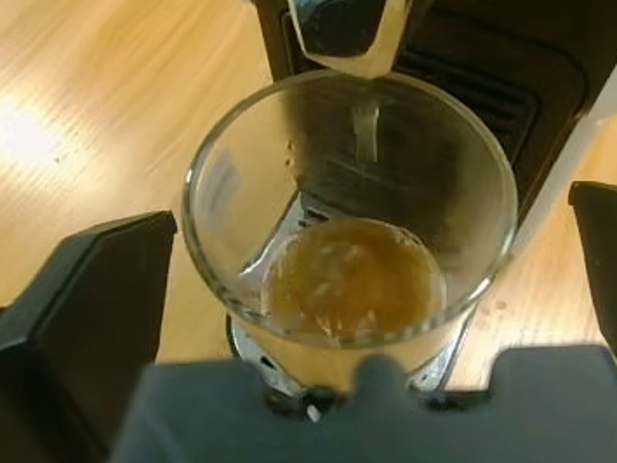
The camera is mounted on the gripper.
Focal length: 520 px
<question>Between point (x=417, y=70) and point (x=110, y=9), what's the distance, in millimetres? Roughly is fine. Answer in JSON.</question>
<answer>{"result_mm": 254}</answer>
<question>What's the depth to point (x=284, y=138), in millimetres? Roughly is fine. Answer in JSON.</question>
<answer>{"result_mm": 137}</answer>
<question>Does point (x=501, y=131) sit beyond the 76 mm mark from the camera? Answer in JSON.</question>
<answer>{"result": true}</answer>
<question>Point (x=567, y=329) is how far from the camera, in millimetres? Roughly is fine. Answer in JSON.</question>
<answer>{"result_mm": 202}</answer>
